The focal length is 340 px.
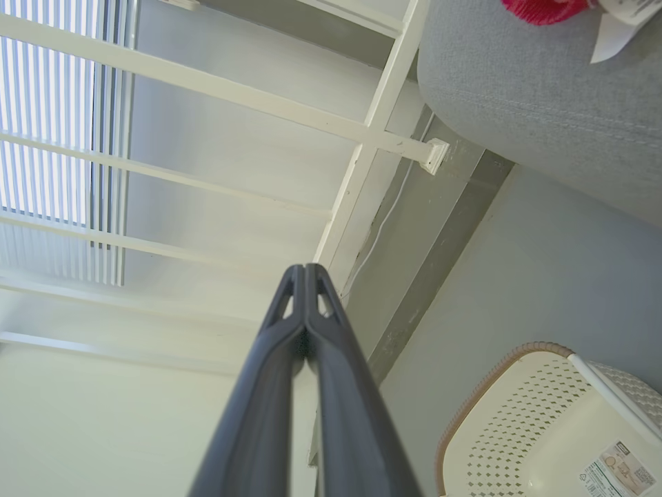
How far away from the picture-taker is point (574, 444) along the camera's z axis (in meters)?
0.47

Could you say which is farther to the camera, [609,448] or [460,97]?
[609,448]

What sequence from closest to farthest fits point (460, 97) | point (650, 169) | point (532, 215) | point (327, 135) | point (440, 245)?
point (650, 169)
point (460, 97)
point (532, 215)
point (440, 245)
point (327, 135)

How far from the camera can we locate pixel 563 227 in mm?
557

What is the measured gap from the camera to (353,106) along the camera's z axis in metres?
0.93

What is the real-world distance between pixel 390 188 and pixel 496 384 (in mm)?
635

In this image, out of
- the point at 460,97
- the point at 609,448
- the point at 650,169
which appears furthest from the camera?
the point at 609,448

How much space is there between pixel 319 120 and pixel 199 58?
38.4 centimetres

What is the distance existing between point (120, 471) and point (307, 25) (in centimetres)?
124.1

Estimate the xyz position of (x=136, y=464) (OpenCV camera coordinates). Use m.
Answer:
(-0.538, 0.601, 0.870)

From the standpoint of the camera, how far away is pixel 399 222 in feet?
2.89

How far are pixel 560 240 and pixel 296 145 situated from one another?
2.179 ft

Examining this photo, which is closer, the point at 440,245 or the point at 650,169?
the point at 650,169

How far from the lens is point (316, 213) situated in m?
0.80

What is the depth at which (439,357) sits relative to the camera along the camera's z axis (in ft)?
2.46

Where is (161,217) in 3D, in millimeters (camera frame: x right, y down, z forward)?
(-514, -93, 979)

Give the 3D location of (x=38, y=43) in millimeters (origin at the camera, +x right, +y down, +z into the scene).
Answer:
(-520, -368, 529)

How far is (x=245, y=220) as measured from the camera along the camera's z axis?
1.04 m

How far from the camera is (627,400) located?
0.31 m

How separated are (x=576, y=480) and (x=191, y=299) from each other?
99.5 cm

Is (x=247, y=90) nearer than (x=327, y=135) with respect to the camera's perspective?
Yes

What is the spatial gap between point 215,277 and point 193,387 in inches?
13.52

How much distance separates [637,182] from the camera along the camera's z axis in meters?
0.20
